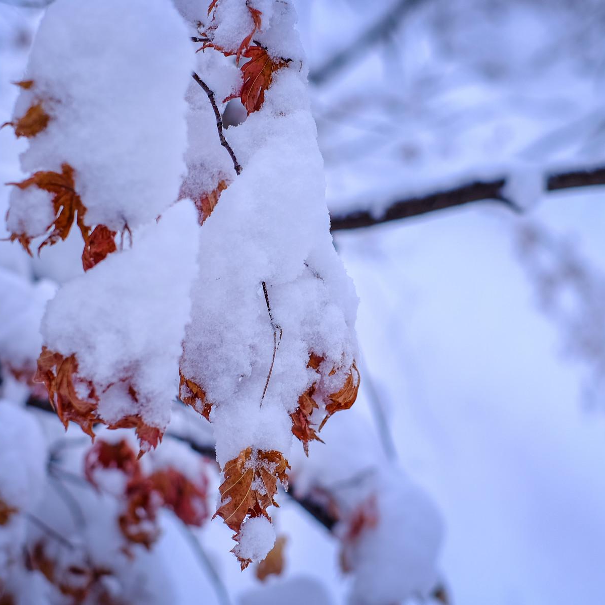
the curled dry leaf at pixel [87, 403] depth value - 250 mm
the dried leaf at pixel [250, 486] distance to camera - 263 mm
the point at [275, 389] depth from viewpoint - 280 mm
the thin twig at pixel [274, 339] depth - 276 mm
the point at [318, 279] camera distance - 290 mm
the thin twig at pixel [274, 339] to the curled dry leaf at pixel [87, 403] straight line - 94 mm
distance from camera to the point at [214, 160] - 309 mm
